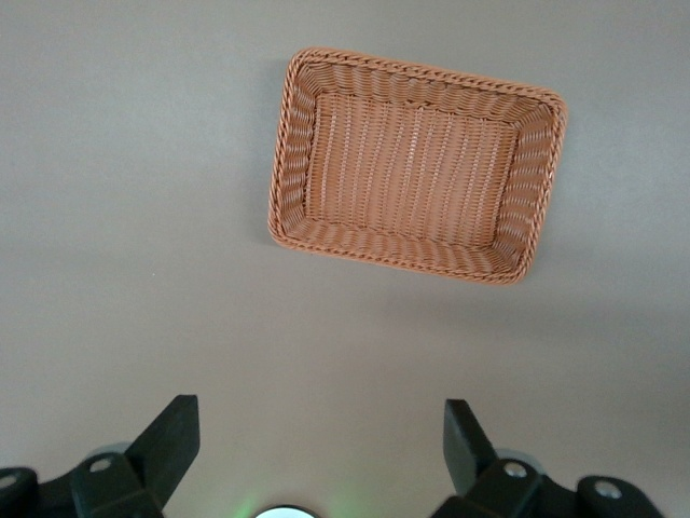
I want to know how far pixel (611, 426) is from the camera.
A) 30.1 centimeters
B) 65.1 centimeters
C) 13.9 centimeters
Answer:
B
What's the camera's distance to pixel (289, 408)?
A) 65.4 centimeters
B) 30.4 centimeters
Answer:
A
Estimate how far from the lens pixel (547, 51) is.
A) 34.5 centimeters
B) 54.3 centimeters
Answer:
B
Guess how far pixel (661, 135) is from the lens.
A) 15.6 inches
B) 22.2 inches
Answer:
B
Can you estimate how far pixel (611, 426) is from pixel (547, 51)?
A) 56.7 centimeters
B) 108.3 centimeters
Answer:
A
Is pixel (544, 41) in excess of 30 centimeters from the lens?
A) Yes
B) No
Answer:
A
